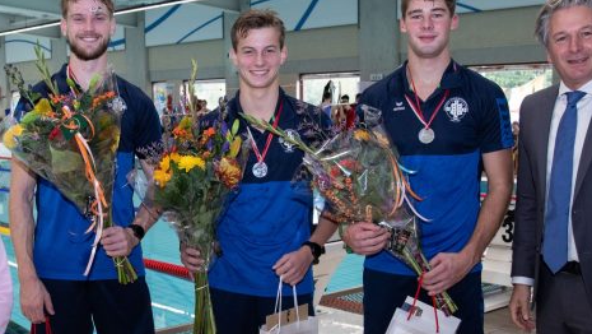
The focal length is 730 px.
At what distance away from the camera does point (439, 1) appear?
8.26ft

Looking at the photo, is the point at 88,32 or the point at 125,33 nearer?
the point at 88,32

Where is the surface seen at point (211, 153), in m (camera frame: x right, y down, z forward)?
(-0.28, -0.04, 2.38)

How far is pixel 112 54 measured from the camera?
26.1 metres

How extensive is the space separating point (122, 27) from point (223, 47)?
4730mm

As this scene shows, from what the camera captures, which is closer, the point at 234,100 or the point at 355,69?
the point at 234,100

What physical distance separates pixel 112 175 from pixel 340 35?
17189 mm

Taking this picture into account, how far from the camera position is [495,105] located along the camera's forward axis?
8.51 ft

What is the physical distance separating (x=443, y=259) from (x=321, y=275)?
73.1 inches

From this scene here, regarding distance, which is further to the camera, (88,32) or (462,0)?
(462,0)

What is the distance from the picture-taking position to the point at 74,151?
7.46 feet

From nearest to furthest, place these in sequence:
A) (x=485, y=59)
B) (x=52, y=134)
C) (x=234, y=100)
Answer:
1. (x=52, y=134)
2. (x=234, y=100)
3. (x=485, y=59)

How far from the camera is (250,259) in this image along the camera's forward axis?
256 centimetres

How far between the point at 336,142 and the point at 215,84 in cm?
2077

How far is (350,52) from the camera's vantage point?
19.0 metres

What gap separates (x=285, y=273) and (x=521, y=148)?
35.1 inches

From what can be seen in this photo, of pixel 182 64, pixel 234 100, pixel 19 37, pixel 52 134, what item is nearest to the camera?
pixel 52 134

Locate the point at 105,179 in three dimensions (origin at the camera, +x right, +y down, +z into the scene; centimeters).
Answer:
(-64, 4, 240)

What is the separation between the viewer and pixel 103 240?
2.42 metres

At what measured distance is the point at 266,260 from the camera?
8.37 feet

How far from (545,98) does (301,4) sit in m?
18.0

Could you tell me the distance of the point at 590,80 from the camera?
2.33 metres

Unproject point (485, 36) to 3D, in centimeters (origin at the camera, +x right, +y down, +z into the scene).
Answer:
(417, -288, 1663)
